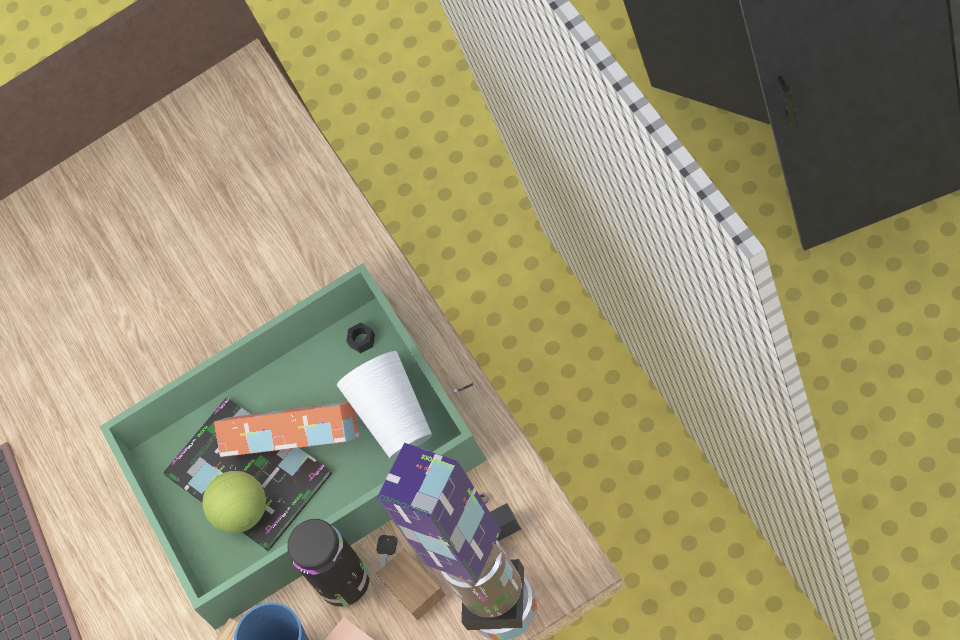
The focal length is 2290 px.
I want to know how far the box at (439, 512) is from the camera. Roughly is fine.
=> From where the picture was taken, the box at (439, 512) is about 8 ft away.
If I'm looking through this camera, how far away is the key at (386, 547)? Roughly is fine.
=> The distance between the lens and the key at (386, 547) is 9 ft.
In this picture, how far from the camera is the jar at (328, 562)? Roughly is fine.
=> The range from the camera to the jar at (328, 562) is 9 ft.
Which one's nearer, the spot at pixel (807, 322) or the nut at (357, 332)?
=> Between the nut at (357, 332) and the spot at pixel (807, 322), the nearer to the camera turns out to be the nut at (357, 332).
The spot at pixel (154, 433) is how far from the camera? Roughly is fine.
=> Relative to the camera, the spot at pixel (154, 433) sits at a depth of 10 ft.
Let me know the depth of the spot at pixel (311, 334). Roughly is fine.
=> Seen from the camera, the spot at pixel (311, 334) lies at a depth of 10 ft.
Could you estimate how far the spot at pixel (4, 39) is from the camera? Roughly is fine.
=> The spot at pixel (4, 39) is at a depth of 15 ft.
